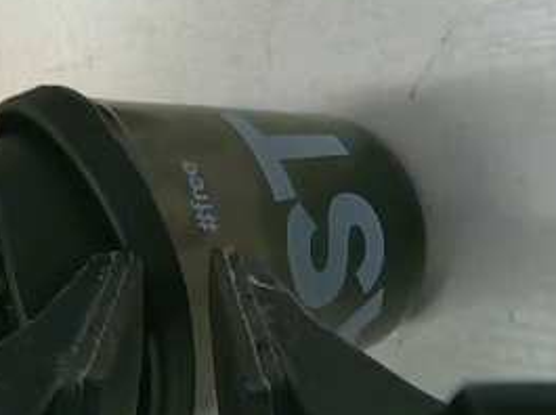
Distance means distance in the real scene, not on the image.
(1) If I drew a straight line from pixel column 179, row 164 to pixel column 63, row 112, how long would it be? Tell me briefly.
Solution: ~2.6 cm
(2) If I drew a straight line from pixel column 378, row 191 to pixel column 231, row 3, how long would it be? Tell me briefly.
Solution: ~9.6 cm
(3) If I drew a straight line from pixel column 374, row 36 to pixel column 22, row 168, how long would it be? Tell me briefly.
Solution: ~10.8 cm
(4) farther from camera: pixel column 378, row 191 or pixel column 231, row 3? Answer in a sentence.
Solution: Pixel column 231, row 3 is the farther one.
